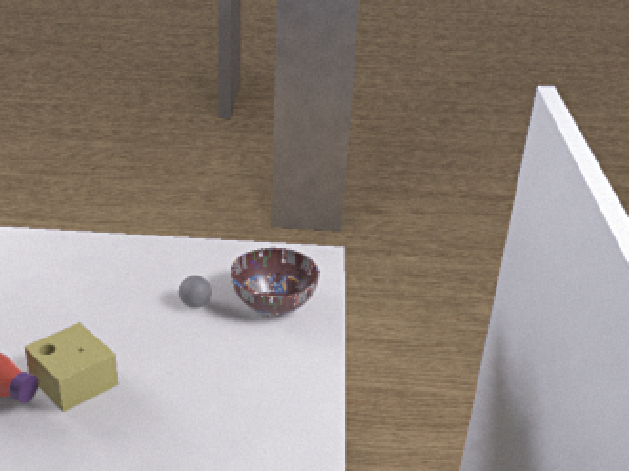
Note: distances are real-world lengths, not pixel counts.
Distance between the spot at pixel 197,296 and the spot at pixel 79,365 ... 7.4 inches
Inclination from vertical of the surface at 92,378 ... 1 degree
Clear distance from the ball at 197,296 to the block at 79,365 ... 5.2 inches
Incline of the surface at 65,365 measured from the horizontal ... 2 degrees
